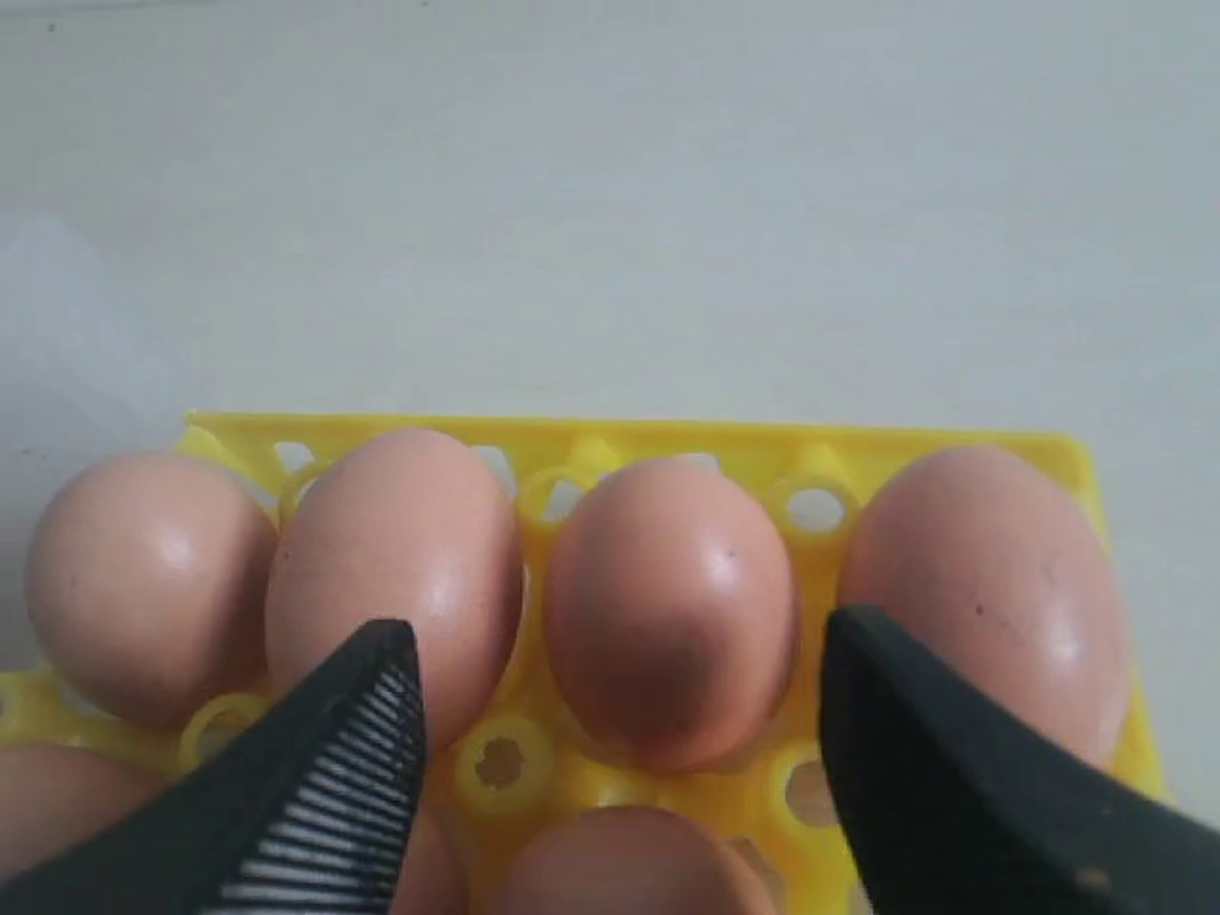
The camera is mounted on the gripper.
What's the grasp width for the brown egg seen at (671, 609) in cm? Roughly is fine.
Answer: about 4 cm
